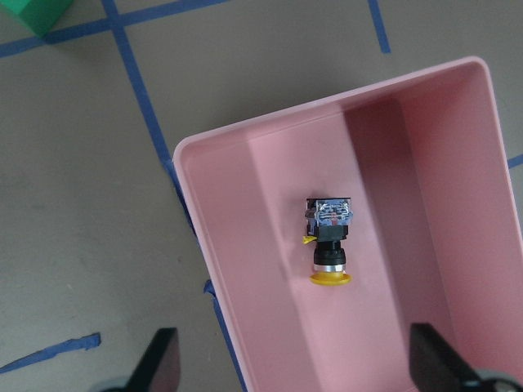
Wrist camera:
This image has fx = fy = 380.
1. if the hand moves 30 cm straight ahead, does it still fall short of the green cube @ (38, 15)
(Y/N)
N
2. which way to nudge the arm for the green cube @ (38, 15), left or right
Left
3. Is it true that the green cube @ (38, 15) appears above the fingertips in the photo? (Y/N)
Y
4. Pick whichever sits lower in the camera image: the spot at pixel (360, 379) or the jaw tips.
The spot at pixel (360, 379)
